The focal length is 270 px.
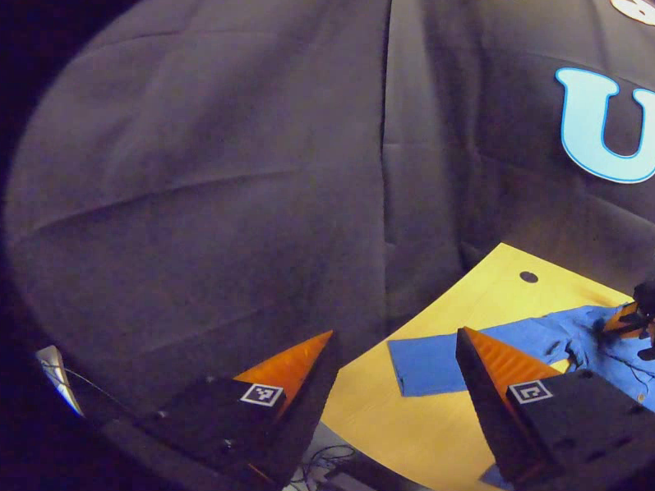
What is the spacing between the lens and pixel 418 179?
689 millimetres

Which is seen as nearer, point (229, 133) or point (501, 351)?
point (501, 351)

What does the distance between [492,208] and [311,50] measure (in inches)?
27.05

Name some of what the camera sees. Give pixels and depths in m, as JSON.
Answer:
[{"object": "shirt", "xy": [576, 341], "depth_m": 0.294}, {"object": "table", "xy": [436, 431], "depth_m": 0.243}]

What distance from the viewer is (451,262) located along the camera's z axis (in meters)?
0.844

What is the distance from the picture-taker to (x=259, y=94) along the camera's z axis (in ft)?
1.557

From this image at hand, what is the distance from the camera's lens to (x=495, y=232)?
2.143 feet

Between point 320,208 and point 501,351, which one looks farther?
point 320,208

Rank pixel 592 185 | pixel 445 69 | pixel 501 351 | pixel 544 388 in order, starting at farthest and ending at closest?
pixel 445 69
pixel 592 185
pixel 501 351
pixel 544 388

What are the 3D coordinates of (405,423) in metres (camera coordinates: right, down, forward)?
(0.084, 0.275, 0.268)

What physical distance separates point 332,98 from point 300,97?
0.265ft

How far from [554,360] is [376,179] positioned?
25.19 inches

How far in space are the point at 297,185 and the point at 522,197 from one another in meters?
0.580

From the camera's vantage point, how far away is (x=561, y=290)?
0.436 metres

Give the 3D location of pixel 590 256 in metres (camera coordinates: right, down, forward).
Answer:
(0.666, 0.040, 0.423)

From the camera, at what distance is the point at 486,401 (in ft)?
0.263

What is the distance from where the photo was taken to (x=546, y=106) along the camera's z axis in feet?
1.211

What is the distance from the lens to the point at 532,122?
0.422 meters
